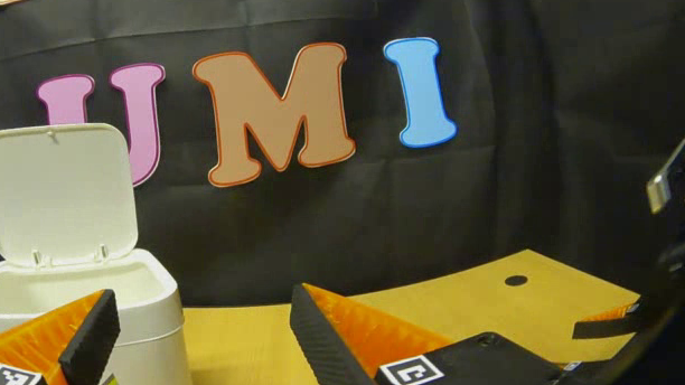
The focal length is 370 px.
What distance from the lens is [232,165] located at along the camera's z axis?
2.250ft

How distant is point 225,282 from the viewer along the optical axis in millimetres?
746

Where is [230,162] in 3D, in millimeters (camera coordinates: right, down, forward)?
(-226, -66, 683)

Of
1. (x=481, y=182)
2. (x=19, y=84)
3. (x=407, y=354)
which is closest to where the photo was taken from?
(x=407, y=354)

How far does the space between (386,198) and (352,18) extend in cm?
46.0

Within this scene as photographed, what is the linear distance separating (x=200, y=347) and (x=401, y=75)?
2.471 ft

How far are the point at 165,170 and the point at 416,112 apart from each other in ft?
1.880

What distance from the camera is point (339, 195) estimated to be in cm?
77.9

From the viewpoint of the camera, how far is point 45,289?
31.9 cm

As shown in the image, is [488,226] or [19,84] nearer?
[19,84]

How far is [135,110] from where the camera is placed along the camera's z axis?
1.986ft

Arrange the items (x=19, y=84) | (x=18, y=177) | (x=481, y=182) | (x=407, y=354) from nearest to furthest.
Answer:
(x=407, y=354) → (x=18, y=177) → (x=19, y=84) → (x=481, y=182)

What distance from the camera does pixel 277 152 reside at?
71.2 cm

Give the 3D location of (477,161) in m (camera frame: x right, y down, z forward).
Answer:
(0.345, -0.066, 0.846)

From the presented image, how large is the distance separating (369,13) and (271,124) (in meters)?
0.374

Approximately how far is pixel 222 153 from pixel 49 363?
2.125ft

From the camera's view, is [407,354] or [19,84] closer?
[407,354]

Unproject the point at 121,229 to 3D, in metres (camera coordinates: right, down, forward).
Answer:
(-0.269, 0.065, 0.381)

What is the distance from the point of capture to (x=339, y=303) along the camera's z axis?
0.456 feet

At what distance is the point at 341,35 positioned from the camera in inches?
28.09

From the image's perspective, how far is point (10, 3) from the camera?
1.448 ft

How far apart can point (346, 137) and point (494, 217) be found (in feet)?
1.570

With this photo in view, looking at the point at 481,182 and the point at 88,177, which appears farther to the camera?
the point at 481,182
